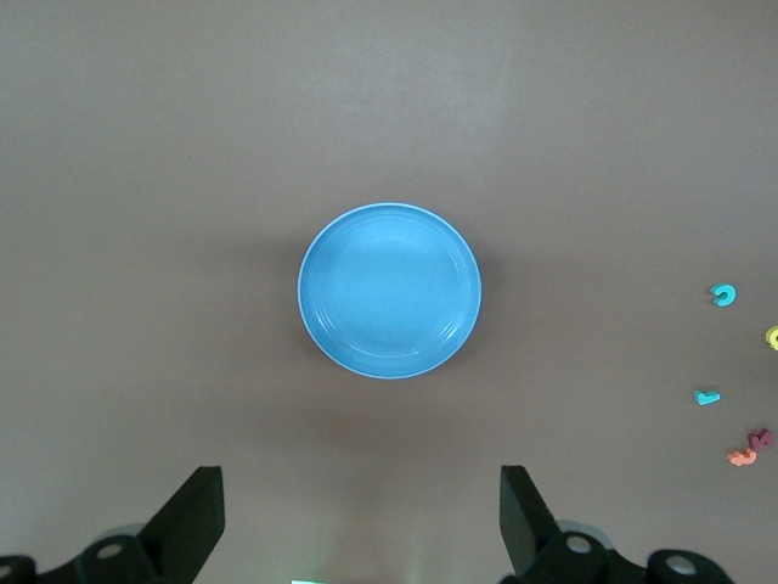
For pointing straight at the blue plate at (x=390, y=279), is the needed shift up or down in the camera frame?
Up.
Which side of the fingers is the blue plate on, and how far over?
Right by 0.7 centimeters.
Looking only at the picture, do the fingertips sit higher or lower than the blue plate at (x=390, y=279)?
Lower.
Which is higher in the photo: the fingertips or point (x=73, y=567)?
The fingertips.
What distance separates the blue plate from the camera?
Approximately 52.4 centimeters.
